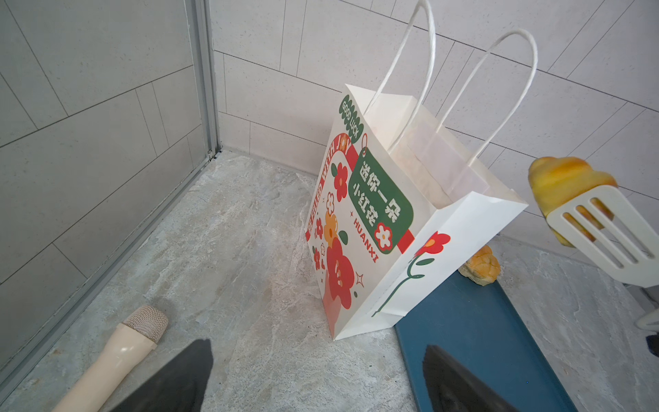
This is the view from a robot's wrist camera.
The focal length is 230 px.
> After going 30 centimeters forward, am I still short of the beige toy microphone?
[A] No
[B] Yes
A
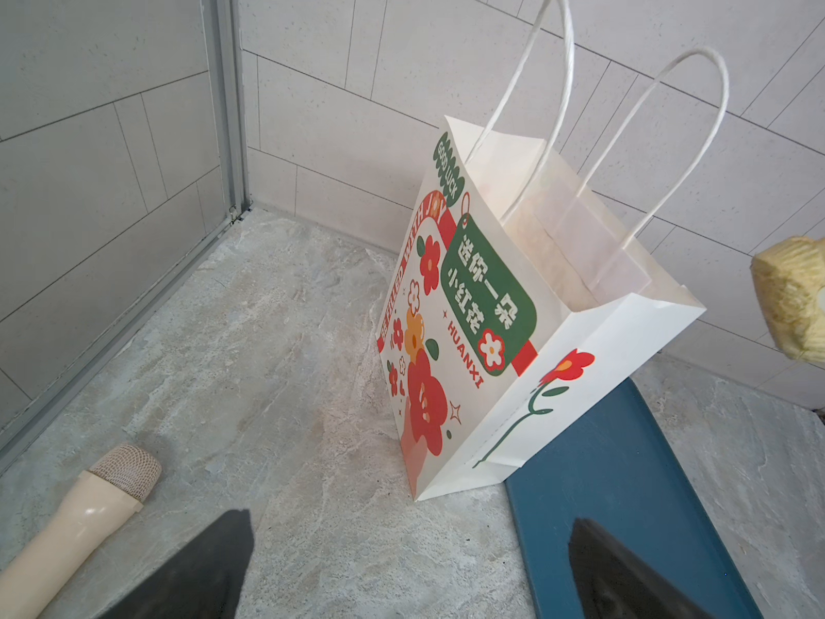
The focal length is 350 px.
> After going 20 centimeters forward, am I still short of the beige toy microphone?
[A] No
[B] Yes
A
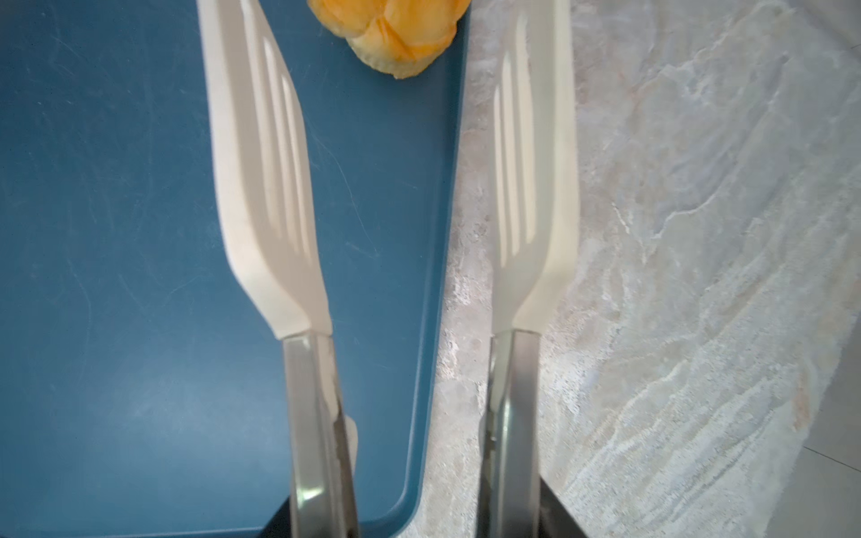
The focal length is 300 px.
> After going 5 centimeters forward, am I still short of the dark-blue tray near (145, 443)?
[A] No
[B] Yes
B
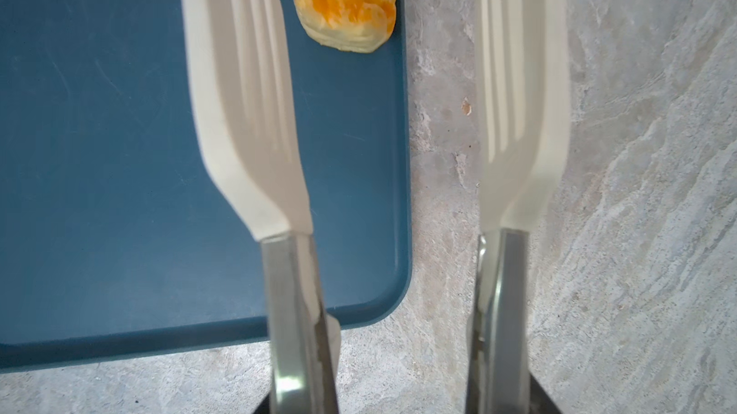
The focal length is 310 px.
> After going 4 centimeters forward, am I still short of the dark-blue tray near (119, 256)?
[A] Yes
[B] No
A
